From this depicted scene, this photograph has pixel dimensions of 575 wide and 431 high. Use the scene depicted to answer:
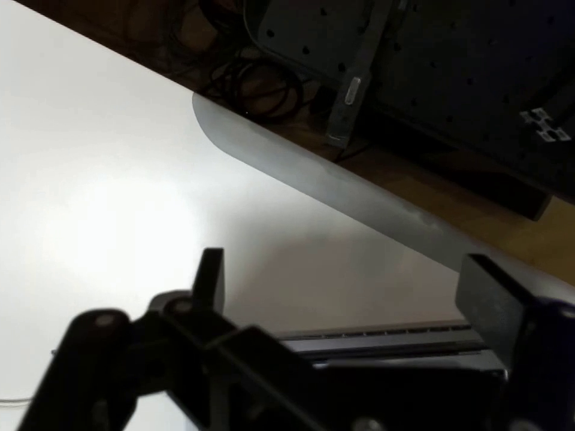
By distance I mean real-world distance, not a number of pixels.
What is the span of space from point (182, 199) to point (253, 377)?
33.5 cm

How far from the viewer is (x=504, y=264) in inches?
15.42

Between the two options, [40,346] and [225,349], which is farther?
[40,346]

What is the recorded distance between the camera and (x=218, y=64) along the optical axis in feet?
3.775

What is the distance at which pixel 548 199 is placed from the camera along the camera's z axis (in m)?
1.116

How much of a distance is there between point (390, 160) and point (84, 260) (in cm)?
89.4

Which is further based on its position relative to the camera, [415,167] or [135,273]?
[415,167]

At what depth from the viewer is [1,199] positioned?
1.354 ft

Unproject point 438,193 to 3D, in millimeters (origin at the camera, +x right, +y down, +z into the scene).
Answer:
(389, -57, 1162)

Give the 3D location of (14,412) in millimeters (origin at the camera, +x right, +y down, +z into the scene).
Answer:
(-282, 203, 438)

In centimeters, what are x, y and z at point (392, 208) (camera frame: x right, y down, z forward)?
(9.1, -0.7, 39.0)

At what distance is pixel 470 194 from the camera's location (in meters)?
1.158

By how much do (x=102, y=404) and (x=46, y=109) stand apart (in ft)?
1.299

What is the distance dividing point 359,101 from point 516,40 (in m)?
0.129

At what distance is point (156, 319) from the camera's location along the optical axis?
0.114 metres

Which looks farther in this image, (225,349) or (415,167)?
(415,167)

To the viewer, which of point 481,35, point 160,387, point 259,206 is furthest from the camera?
point 259,206

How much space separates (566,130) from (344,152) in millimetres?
852

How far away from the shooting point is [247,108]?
1.158m

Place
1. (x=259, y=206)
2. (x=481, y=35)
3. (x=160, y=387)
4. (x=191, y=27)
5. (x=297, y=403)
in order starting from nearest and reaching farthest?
(x=297, y=403) → (x=160, y=387) → (x=481, y=35) → (x=259, y=206) → (x=191, y=27)

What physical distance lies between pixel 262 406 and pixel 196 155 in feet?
1.104

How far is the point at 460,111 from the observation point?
0.343m

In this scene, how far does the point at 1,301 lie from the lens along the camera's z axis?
425mm
